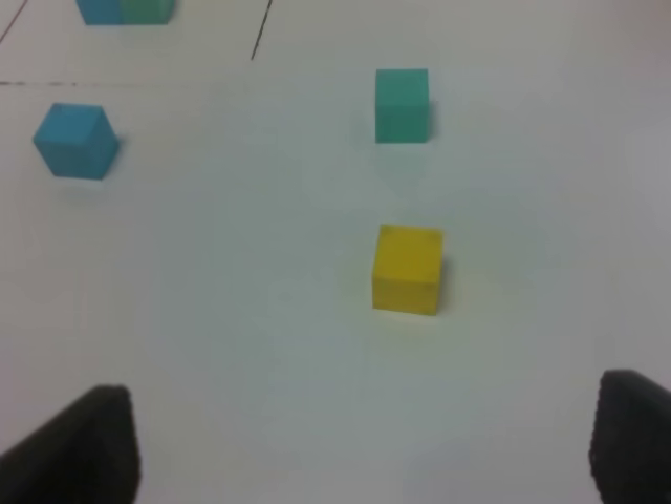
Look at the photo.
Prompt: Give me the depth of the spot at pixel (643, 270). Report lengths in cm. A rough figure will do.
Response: 40

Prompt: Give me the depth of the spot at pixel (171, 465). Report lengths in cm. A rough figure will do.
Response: 34

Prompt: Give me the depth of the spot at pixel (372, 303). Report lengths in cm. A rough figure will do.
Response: 39

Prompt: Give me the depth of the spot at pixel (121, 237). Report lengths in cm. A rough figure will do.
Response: 45

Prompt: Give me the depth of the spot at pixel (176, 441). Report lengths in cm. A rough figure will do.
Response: 35

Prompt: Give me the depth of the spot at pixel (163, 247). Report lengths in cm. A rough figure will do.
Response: 44

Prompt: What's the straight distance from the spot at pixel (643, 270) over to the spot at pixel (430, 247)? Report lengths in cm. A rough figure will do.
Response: 14

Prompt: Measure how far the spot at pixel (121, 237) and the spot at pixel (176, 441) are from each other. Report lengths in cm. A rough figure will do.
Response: 16

